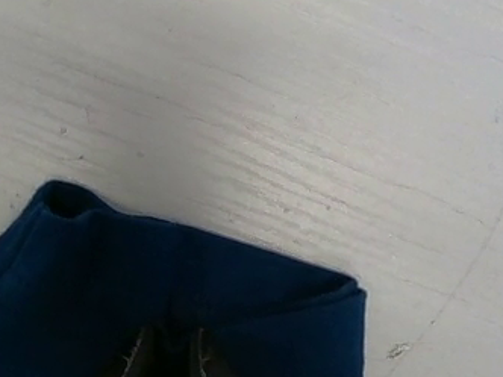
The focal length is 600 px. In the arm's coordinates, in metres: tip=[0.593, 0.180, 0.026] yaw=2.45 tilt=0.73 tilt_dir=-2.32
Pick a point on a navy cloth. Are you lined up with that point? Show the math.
Navy cloth: at (62, 294)
Spot straight below the gripper: (170, 342)
Offset right in the picture: about -0.027 m
Offset up in the picture: about 0.012 m
Picture right, in the arm's axes = (cos(yaw), sin(yaw)) = (cos(2.45), sin(2.45)) = (-0.770, 0.638)
Picture up, in the arm's axes = (-sin(yaw), cos(yaw)) = (-0.638, -0.770)
Move = offset right * picture right + offset up * picture up = -0.027 * (-0.770, 0.638) + 0.012 * (-0.638, -0.770) = (0.013, -0.026) m
New position = tip + move = (0.593, 0.180) + (0.013, -0.026) = (0.606, 0.154) m
Length of the move = sqrt(0.013^2 + (-0.026)^2) = 0.029 m
Lined up (within 0.02 m)? 0.029 >= 0.02, so no
